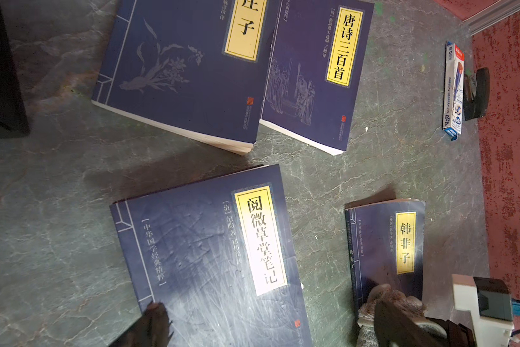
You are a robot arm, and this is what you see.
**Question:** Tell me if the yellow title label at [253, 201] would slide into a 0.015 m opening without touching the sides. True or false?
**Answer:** False

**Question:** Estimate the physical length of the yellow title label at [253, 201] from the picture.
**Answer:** ~0.088 m

